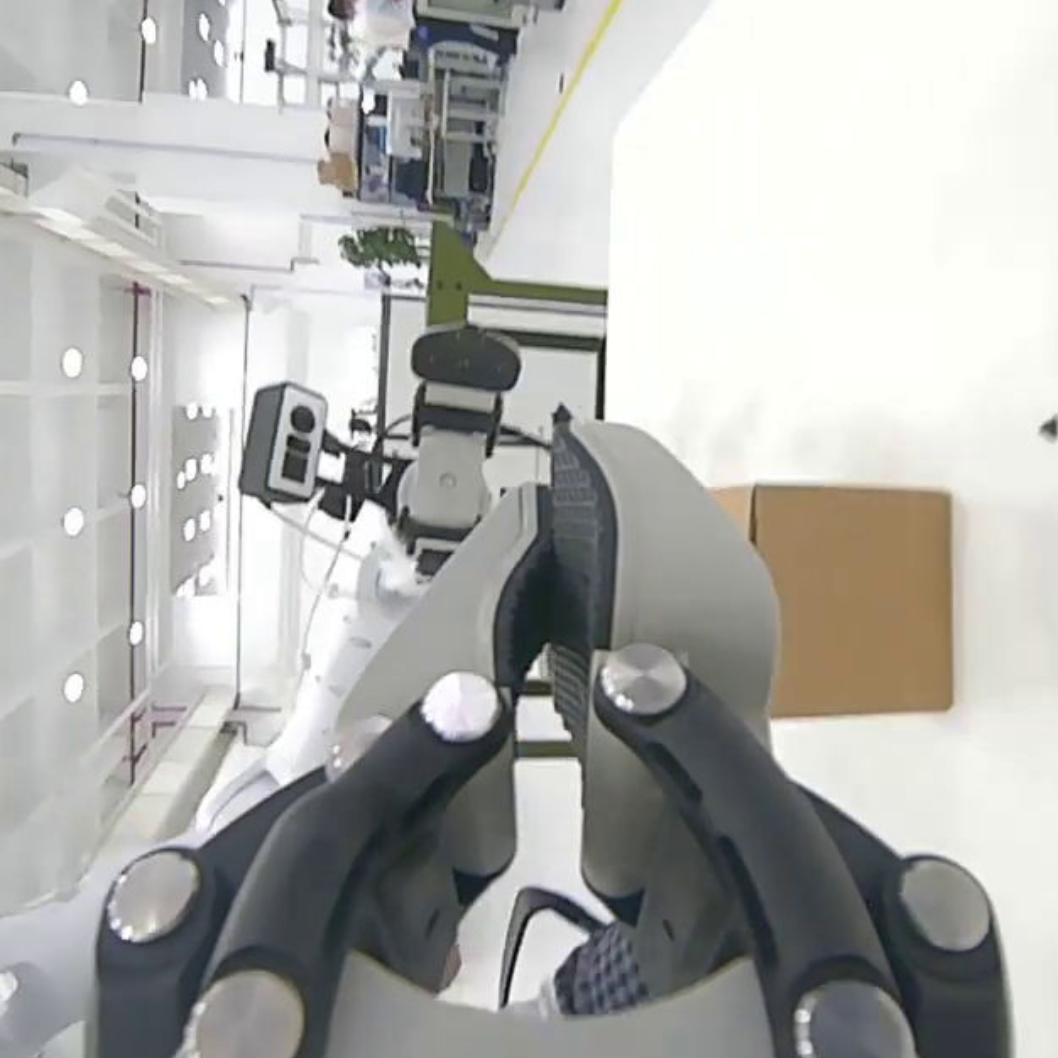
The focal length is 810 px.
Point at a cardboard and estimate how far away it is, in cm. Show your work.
Position in the image: (859, 567)
Edge pixels: (831, 485), (838, 713)
Apparent size = √((838 − 831)² + (713 − 485)²) = 228 px
Real size ≈ 8.4 cm
Distance from the camera = focal length × real size ÷ apparent size = 810 × 8.4 ÷ 228 = 29.8 cm
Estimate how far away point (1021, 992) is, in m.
0.258
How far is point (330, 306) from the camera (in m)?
7.013
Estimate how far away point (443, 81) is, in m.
4.519
